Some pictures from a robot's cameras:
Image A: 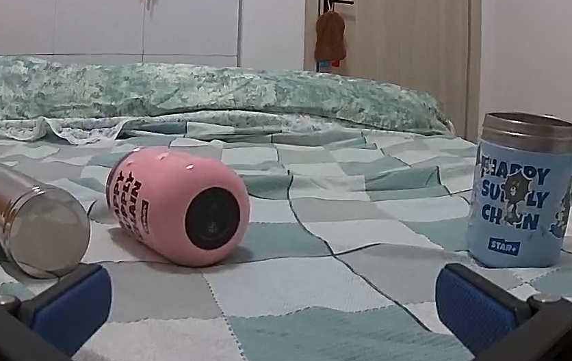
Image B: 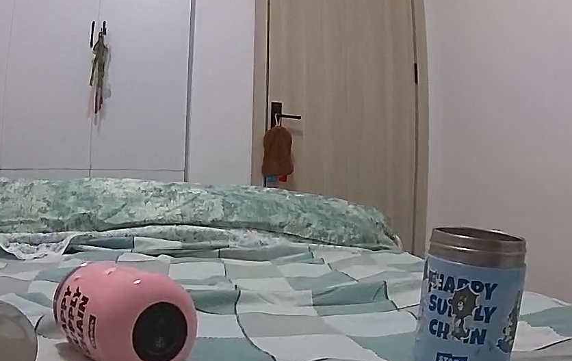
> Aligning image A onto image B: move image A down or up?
Down
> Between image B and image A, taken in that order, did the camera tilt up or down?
Down
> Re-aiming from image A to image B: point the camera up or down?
Up
